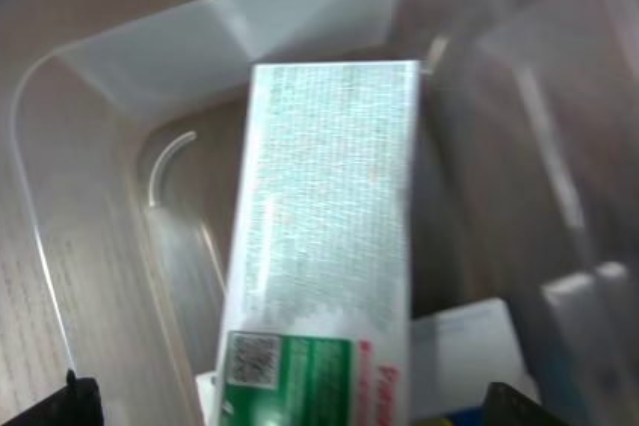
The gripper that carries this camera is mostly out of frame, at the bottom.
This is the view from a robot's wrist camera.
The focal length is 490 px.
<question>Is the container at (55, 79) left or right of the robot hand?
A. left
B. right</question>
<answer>A</answer>
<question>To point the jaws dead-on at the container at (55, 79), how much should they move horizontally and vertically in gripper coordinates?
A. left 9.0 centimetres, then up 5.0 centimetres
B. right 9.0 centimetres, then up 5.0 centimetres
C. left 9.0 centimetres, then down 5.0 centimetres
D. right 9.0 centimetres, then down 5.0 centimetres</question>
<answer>A</answer>
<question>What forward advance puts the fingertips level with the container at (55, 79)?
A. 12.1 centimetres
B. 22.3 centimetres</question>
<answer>A</answer>
